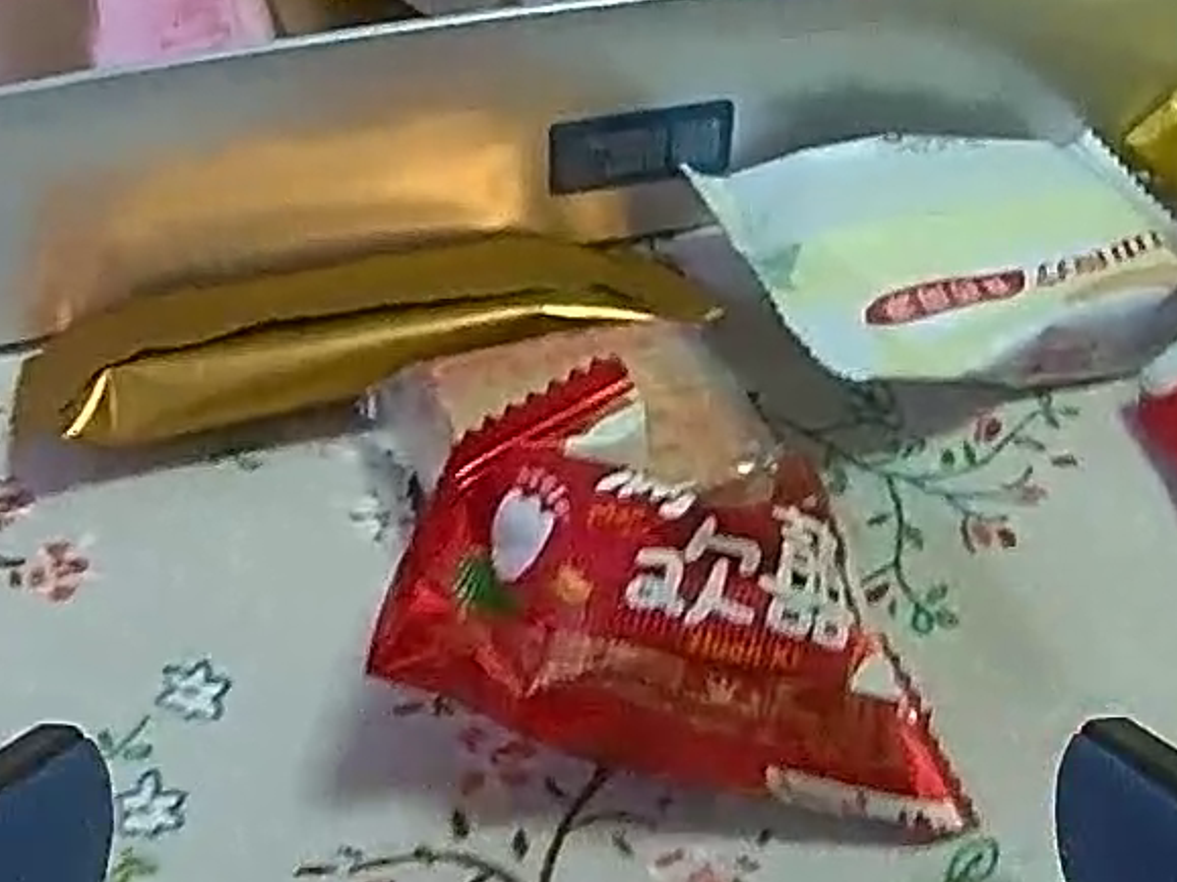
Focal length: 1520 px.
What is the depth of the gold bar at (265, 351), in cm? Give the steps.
Real size: about 10.5 cm
Opposite edges: (17, 396), (683, 277)
Size in the image = sqrt((683 - 17)^2 + (396 - 277)^2) = 677 px
Distance from the camera = focal length * real size / size in the image = 1520 * 10.5 / 677 = 23.6 cm
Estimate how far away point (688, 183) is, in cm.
24.5
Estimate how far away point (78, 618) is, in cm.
19.3
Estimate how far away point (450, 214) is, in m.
0.245
